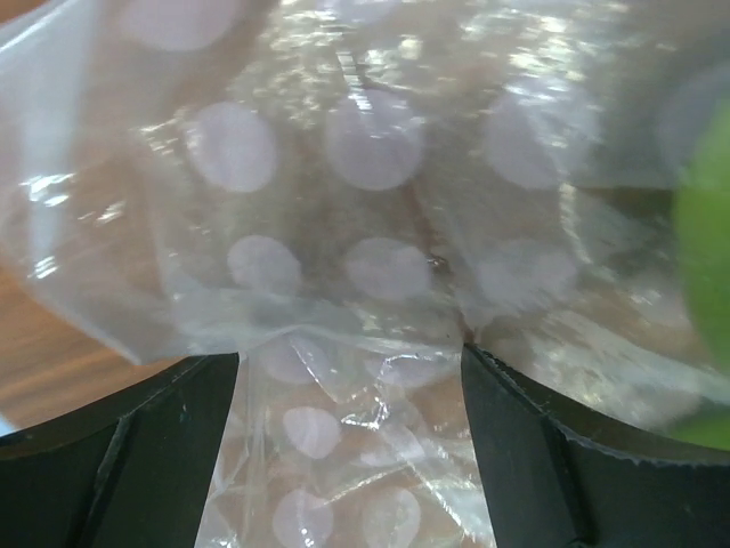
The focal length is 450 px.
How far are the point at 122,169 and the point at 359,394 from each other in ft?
0.362

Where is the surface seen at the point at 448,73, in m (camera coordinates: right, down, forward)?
(0.019, -0.051, 0.110)

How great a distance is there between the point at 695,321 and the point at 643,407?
3.5 cm

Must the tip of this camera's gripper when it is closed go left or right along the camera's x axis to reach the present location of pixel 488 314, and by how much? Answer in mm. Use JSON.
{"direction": "right", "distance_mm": 45}

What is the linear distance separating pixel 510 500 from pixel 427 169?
0.276 feet

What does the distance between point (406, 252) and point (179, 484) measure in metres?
0.085

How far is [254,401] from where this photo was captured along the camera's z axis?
0.174 metres

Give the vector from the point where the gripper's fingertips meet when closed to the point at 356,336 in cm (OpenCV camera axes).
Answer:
(0.3, -0.4, 0.7)

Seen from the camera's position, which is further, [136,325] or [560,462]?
[136,325]

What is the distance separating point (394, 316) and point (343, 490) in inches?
3.40

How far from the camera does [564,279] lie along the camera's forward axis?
0.418 ft

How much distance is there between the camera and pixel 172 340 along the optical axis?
0.174 metres

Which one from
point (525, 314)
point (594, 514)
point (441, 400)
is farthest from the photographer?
point (441, 400)

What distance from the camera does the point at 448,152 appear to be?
11.9cm

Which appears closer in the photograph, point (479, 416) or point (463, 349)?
point (479, 416)

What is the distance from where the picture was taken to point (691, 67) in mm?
97

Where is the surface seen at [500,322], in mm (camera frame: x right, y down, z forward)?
(40, 14, 140)

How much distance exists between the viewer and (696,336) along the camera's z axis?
0.419ft

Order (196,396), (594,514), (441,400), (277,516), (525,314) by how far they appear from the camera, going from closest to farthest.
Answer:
(594,514) < (196,396) < (525,314) < (441,400) < (277,516)

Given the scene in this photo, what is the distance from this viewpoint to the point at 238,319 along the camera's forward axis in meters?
0.160

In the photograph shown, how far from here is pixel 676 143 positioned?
10.5cm

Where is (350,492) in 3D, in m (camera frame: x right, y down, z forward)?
(-0.009, 0.090, 0.185)

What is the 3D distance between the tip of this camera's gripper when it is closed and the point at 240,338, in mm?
45

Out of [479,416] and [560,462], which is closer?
[560,462]

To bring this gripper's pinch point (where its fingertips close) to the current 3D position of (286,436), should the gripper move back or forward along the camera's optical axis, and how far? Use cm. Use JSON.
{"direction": "forward", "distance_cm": 2.9}

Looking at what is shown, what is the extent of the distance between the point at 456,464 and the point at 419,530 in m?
0.041

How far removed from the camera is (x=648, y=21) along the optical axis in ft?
0.312
